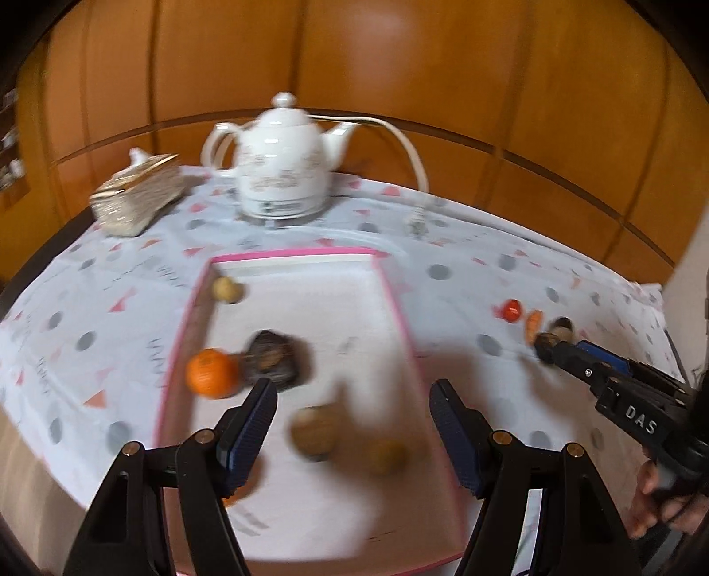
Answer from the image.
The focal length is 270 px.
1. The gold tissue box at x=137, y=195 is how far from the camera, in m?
Its depth is about 0.315 metres.
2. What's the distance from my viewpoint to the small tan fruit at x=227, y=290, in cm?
I'd estimate 24.9 centimetres.
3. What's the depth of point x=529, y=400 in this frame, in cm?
Roughly 21.4 centimetres from the viewpoint.
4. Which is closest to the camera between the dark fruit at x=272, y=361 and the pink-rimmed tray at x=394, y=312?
the dark fruit
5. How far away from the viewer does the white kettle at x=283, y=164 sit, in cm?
The depth is 31.5 centimetres.
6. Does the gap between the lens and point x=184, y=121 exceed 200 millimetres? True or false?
True.
